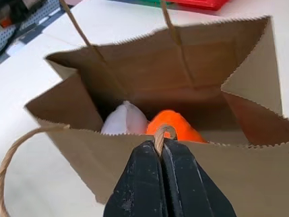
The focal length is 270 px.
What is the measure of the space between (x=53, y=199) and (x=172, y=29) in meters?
0.232

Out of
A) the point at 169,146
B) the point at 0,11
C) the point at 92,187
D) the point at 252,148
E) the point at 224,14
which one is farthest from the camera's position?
the point at 224,14

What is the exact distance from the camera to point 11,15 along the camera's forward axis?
0.657 feet

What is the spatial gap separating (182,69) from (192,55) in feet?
0.062

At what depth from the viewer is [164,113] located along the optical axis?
278mm

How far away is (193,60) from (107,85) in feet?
0.338

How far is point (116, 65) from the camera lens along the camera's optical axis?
0.889 feet

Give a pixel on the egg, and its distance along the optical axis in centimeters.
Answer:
(124, 119), 28.6 centimeters

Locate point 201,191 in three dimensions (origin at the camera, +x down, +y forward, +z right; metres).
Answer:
(0.021, 0.066, 0.014)

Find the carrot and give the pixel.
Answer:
(175,124)

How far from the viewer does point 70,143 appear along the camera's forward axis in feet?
0.659

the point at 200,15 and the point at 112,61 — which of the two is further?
the point at 200,15

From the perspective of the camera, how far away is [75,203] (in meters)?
0.296

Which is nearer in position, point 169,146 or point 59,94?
point 169,146

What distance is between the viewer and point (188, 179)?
0.069m

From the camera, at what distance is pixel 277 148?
0.132 meters

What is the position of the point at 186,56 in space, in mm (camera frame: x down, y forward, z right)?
(-46, 241, 37)

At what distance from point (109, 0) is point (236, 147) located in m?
0.653

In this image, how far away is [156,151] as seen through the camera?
0.086 m
